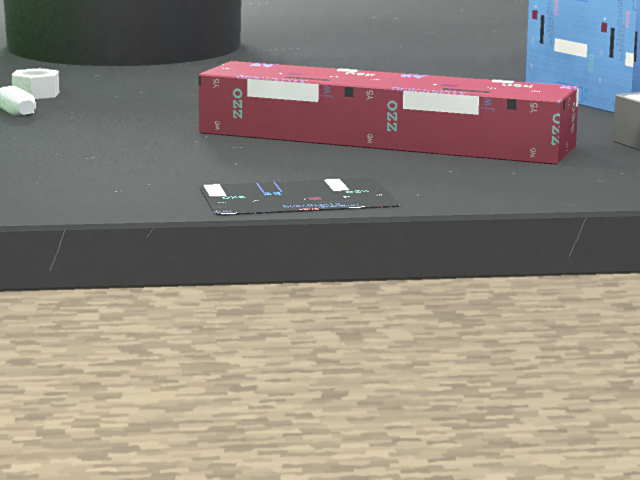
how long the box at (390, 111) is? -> About 8 in
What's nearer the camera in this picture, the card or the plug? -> The card
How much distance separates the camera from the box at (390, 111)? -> About 35 in
